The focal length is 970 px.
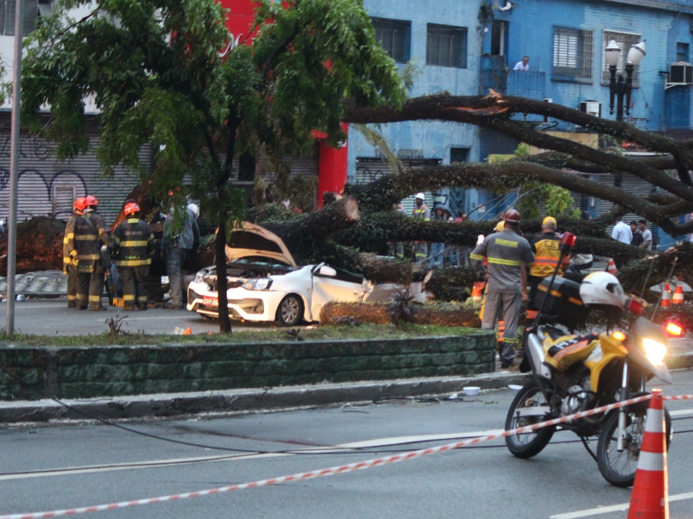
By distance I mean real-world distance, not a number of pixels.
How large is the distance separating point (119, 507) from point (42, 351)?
3.19m

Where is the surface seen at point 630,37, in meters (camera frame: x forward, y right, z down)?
(32.89, 9.60, -7.51)

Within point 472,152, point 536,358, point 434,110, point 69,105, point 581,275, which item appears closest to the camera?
point 536,358

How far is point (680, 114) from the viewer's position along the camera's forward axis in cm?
3334

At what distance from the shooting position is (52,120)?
33.3 feet

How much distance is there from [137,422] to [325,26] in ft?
14.3

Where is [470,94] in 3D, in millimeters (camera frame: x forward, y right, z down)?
(30208, 3857, -5143)

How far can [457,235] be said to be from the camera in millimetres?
16724

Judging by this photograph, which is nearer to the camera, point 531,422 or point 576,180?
point 531,422

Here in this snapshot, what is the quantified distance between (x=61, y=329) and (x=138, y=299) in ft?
9.99

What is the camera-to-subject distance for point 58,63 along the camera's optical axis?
385 inches

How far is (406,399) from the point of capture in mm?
10465

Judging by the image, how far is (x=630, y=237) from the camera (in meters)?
25.5

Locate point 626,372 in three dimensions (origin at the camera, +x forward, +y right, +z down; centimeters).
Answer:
(667, 192, 77)

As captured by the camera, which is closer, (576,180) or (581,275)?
(581,275)

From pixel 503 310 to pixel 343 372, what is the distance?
2.88 m

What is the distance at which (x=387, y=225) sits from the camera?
54.4 ft

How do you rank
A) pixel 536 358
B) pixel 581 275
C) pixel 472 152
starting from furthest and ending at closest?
pixel 472 152 > pixel 581 275 > pixel 536 358

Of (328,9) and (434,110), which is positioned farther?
(434,110)

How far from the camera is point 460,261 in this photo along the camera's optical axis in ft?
77.6

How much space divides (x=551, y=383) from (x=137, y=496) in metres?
3.12

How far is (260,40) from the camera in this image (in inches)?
411

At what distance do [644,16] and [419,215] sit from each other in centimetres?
1582
